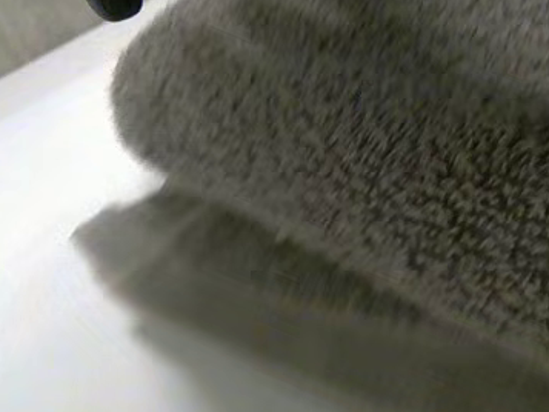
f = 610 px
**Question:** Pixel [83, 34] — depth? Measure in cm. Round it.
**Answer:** Maybe 61 centimetres.

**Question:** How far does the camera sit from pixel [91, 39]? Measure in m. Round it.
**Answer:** Approximately 0.58 metres.

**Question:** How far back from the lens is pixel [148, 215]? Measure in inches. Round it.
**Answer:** That's 10 inches.

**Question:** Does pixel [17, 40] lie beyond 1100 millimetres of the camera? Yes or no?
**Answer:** no

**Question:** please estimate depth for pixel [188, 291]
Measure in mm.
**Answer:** Roughly 199 millimetres from the viewpoint.

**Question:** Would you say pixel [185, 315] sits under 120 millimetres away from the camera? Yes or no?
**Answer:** no

